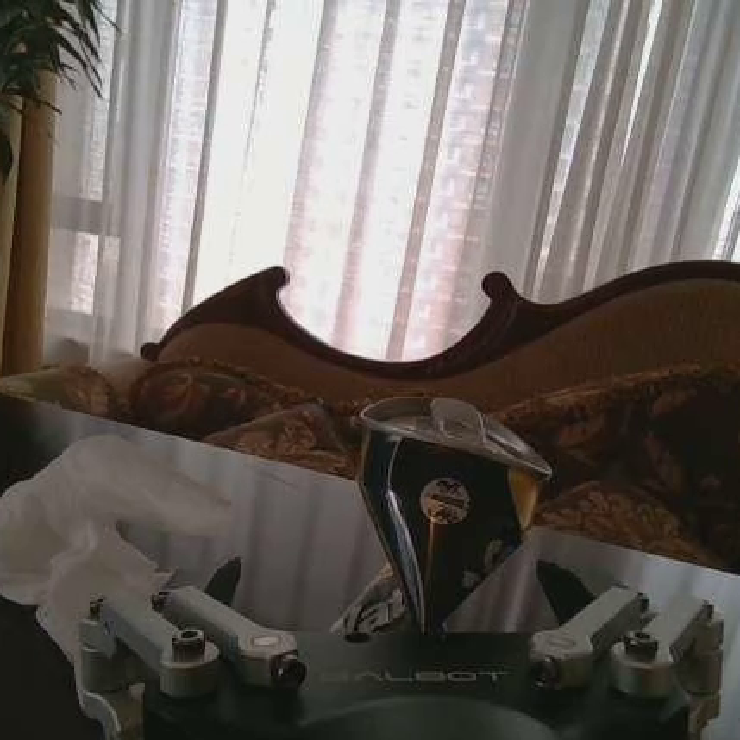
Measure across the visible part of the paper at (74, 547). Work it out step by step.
Physical span ≈ 7.0 cm
Edges: (12, 601), (170, 465)
Span in the image = sqrt((170 - 12)^2 + (601 - 465)^2) = 208 px
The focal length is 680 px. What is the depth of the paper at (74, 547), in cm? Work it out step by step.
Depth = focal length * physical span / span in the image = 680 * 7.0 / 208 = 22.9 cm
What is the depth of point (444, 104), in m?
2.063
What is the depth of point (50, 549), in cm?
23.9
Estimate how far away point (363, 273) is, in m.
2.216
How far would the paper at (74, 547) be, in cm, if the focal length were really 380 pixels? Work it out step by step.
Depth = focal length * physical span / span in the image = 380 * 7.0 / 208 = 12.8 cm
